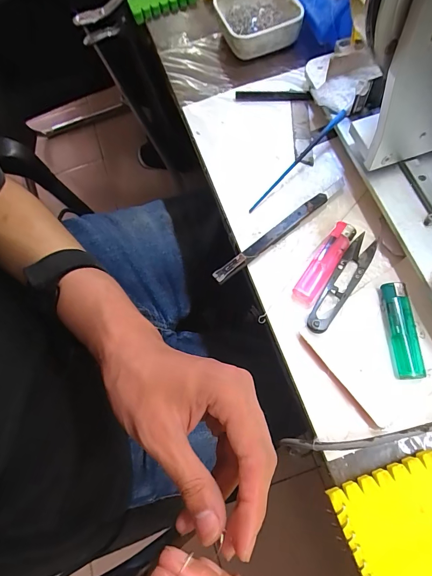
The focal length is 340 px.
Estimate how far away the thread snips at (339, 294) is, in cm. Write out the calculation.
Opposite edges: (375, 239), (318, 334)
Real span across the line of sight ≈ 9.3 cm
Span in pixels = √((375 − 318)² + (334 − 239)²) = 111 px
Distance from the camera = focal length × real span ÷ span in pixels = 340 × 9.3 ÷ 111 = 28.5 cm
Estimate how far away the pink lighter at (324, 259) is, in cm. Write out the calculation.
Opposite edges: (347, 223), (299, 303)
Real span across the line of sight ≈ 8.0 cm
Span in pixels = √((347 − 299)² + (303 − 223)²) = 93 px
Distance from the camera = focal length × real span ÷ span in pixels = 340 × 8.0 ÷ 93 = 29.2 cm
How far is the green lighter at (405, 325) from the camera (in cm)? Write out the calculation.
Opposite edges: (390, 282), (411, 379)
Real span across the line of sight ≈ 7.8 cm
Span in pixels = √((411 − 390)² + (379 − 282)²) = 99 px
Distance from the camera = focal length × real span ÷ span in pixels = 340 × 7.8 ÷ 99 = 26.8 cm
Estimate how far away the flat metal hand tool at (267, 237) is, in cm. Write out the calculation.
Opposite edges: (215, 280), (327, 195)
Real span across the line of sight ≈ 12.5 cm
Span in pixels = √((327 − 215)² + (280 − 195)²) = 141 px
Distance from the camera = focal length × real span ÷ span in pixels = 340 × 12.5 ÷ 141 = 30.1 cm
